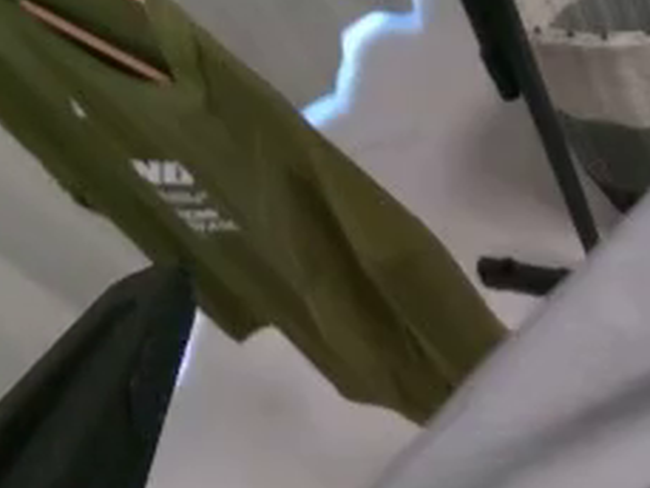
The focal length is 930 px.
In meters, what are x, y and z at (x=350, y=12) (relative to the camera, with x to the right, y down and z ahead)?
(0.055, -0.425, 1.750)

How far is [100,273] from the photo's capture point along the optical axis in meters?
1.359

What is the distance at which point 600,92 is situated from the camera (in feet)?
3.172

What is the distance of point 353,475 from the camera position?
127.1 cm

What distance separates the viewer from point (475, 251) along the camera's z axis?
140.6 centimetres

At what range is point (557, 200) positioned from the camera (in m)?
1.401

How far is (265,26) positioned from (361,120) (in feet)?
0.857

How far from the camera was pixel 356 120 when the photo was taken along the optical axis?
172.0cm

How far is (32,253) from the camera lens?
1.258 meters

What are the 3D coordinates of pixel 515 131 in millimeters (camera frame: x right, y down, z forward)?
(322, -187, 1537)

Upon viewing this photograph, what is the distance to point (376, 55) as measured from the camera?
70.67 inches

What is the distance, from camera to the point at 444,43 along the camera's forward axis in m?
1.747

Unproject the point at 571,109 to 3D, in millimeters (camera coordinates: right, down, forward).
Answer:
(278, -151, 1019)
